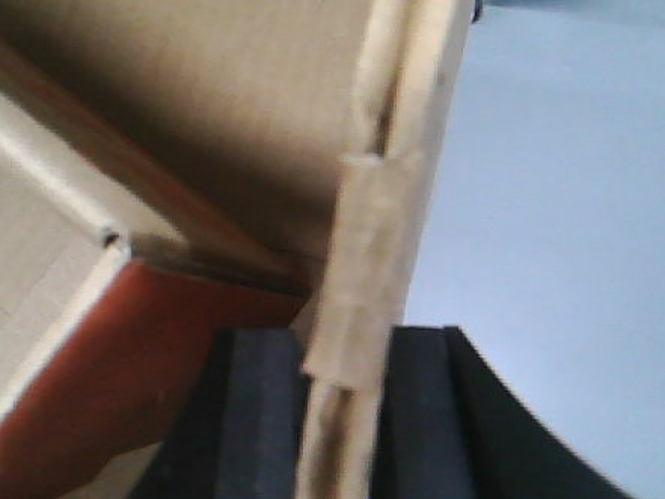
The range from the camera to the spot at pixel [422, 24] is 0.109 m.
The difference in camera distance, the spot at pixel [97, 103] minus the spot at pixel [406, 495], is 0.186 m.
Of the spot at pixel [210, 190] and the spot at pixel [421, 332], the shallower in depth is the spot at pixel [421, 332].
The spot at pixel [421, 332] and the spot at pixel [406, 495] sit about 0.029 m from each other.
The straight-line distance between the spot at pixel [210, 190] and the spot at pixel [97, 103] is 0.055 m.
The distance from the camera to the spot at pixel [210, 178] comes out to 0.262 m.
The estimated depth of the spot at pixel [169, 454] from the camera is 0.086 m.
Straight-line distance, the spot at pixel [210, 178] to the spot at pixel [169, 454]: 0.184 m.
